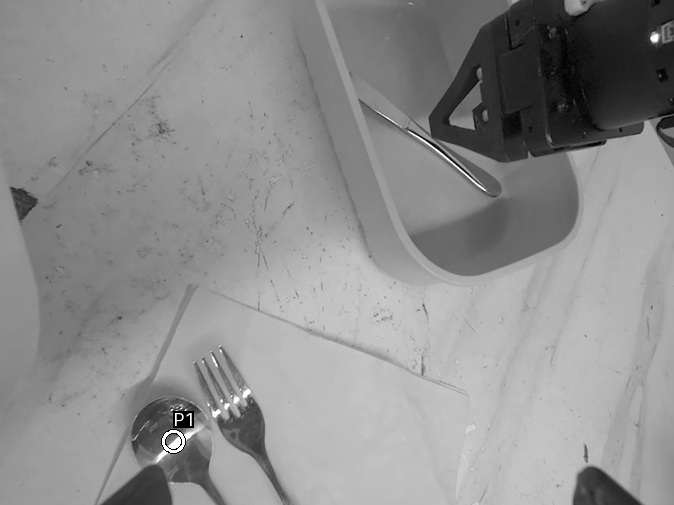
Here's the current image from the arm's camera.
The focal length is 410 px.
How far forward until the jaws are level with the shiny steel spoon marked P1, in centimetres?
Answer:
The shiny steel spoon marked P1: 8.0 centimetres.
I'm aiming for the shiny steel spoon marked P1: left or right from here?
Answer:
From what I can see, left.
